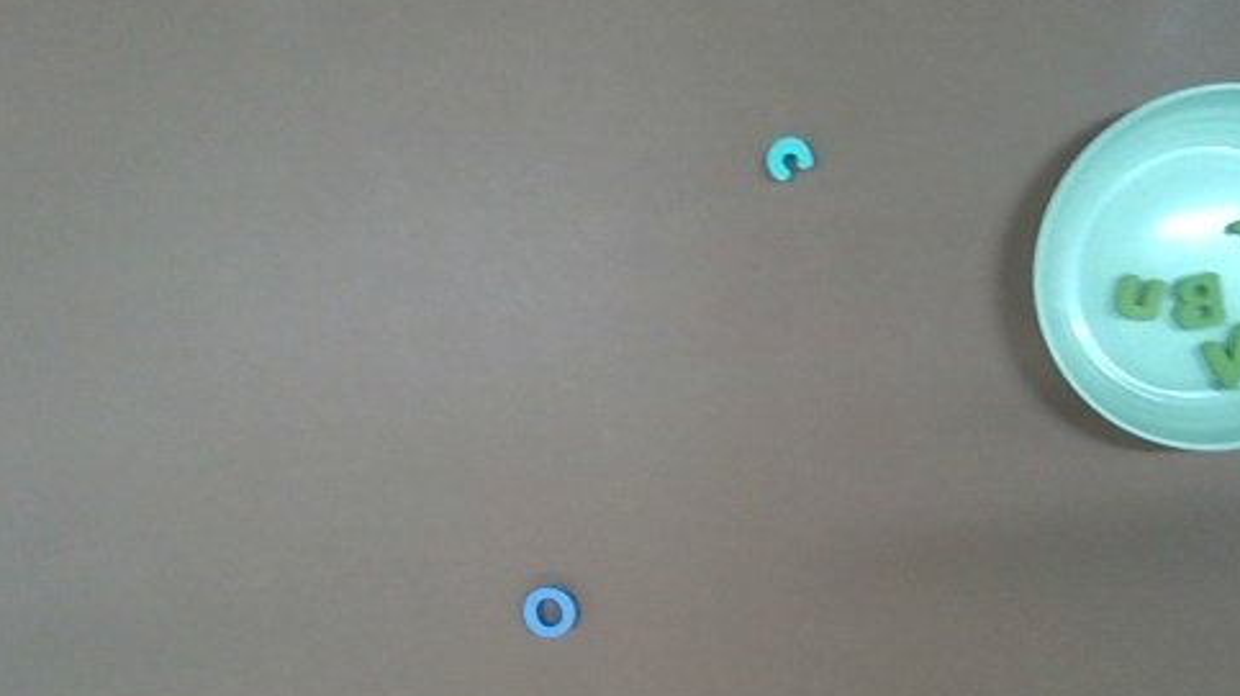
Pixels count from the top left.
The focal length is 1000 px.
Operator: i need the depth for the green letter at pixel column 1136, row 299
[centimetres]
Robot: 56.2 centimetres or so.
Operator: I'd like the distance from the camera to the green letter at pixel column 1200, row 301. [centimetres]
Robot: Depth: 55.8 centimetres.
